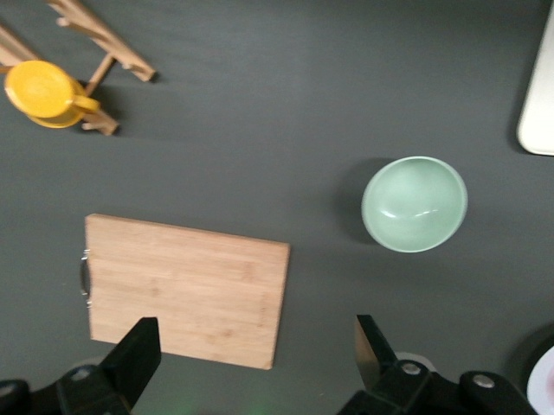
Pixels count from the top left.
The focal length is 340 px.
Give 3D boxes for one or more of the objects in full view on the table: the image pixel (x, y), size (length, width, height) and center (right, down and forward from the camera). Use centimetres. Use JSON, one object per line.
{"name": "light green bowl", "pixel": [414, 204], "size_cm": [13.6, 12.4, 5.1], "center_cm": [19.0, -0.6, 47.7]}

